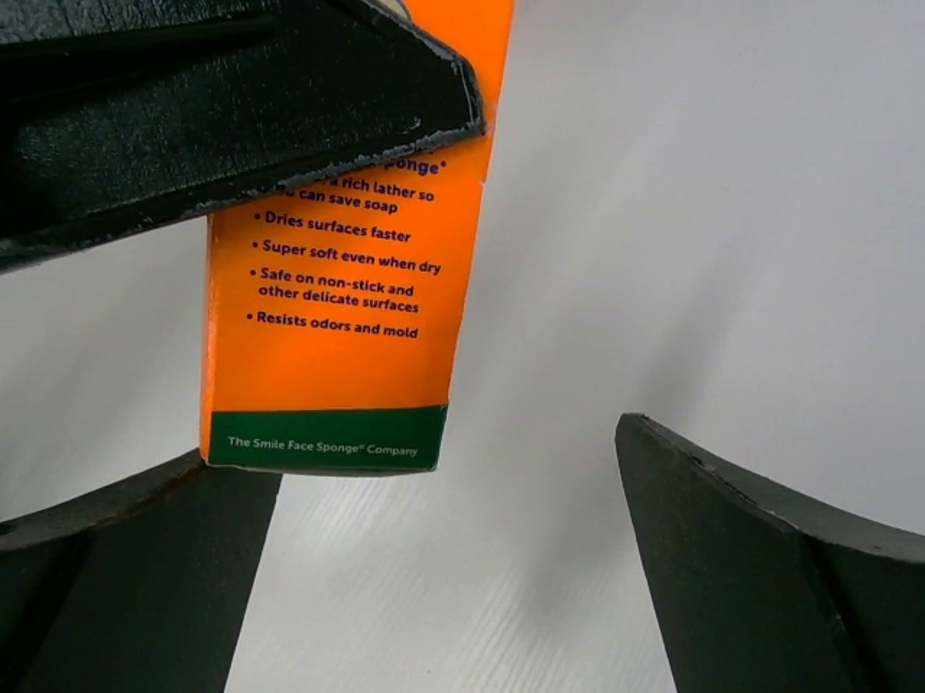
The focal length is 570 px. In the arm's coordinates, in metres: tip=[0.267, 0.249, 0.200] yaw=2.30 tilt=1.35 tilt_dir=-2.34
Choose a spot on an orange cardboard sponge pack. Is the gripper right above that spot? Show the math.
Orange cardboard sponge pack: at (338, 275)
Going straight down, the gripper lands at: (448, 428)
Error right in the image ≈ -0.001 m
Error up in the image ≈ 0.008 m
Image right, in the arm's axes = (cos(yaw), sin(yaw)) = (cos(2.30), sin(2.30)) = (-0.666, 0.746)
Image up, in the arm's axes = (-sin(yaw), cos(yaw)) = (-0.746, -0.666)
Move = error right · image right + error up · image up = -0.001 · (-0.666, 0.746) + 0.008 · (-0.746, -0.666) = (-0.005, -0.006) m
Goal = tip + move = (0.267, 0.249) + (-0.005, -0.006) = (0.262, 0.243) m
Length of the move = √((-0.005)² + (-0.006)²) = 0.008 m
Lined up (within 0.02 m)? 0.008 < 0.02, so yes
